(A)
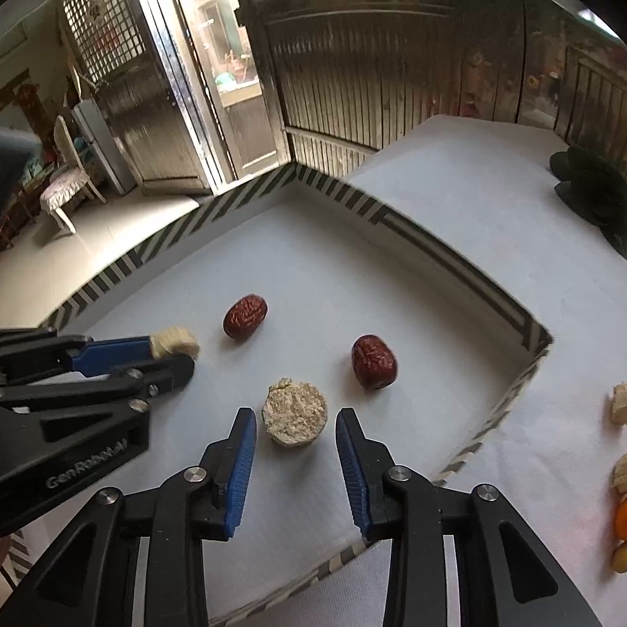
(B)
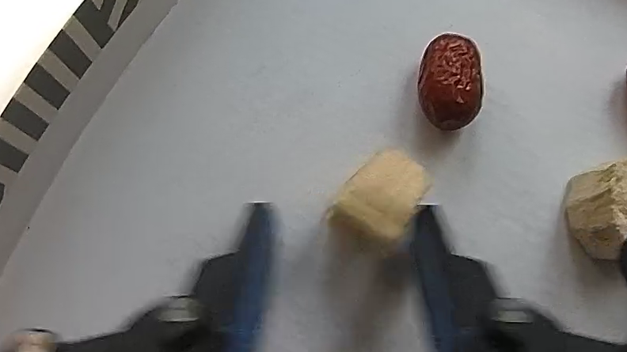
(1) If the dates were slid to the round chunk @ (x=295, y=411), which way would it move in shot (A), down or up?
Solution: down
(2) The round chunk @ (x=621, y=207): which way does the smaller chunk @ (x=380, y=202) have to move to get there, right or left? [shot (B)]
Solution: right
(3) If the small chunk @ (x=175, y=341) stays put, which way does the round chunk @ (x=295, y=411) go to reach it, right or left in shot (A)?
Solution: left
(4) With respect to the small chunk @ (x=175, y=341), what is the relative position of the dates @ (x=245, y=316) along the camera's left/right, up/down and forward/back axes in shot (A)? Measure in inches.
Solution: 1.4 to the right, 0.5 up, 0.4 forward
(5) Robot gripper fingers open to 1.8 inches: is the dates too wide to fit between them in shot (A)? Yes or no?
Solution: No.
